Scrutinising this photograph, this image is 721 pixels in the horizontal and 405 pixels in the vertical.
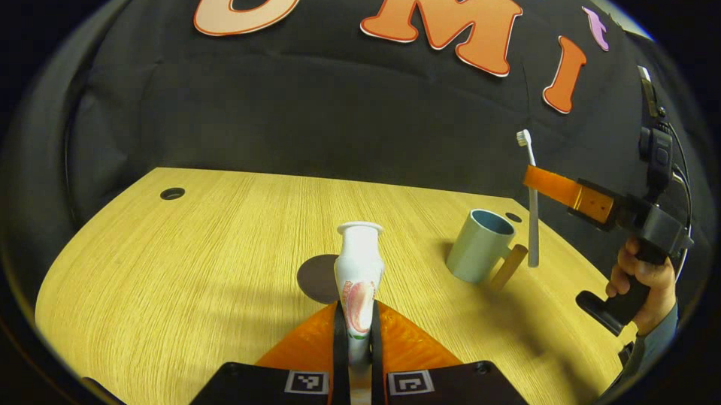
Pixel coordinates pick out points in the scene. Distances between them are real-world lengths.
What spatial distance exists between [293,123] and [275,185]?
16.2 cm

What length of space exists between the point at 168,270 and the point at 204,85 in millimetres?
439

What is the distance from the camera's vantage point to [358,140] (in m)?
0.540

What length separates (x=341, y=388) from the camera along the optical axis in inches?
2.40

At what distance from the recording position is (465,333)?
0.247 m

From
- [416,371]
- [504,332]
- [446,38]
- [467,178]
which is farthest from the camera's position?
[467,178]

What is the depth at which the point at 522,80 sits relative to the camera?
0.467m

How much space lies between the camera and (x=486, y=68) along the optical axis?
1.469ft

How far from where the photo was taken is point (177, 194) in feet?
1.303

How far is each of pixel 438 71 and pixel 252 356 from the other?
2.124 feet

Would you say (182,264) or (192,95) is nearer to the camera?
(182,264)

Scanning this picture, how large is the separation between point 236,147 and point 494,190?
2.463 ft

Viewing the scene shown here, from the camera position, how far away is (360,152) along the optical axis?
1.837 feet

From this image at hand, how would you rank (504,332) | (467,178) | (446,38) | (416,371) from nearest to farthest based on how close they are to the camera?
(416,371) → (504,332) → (446,38) → (467,178)

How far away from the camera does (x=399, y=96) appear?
1.587ft

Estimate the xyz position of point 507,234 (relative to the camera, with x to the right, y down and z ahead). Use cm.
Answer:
(24.0, 5.8, 33.6)

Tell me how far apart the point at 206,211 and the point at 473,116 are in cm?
64.5

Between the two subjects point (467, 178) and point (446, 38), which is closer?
point (446, 38)

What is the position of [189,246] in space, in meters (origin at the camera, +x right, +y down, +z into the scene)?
(-0.253, 0.072, 0.285)

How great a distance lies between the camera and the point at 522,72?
450 mm

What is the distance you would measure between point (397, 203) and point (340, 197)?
13.1 centimetres

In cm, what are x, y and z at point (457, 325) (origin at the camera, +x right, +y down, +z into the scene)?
(12.8, 18.2, 25.8)

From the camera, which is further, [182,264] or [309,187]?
[309,187]
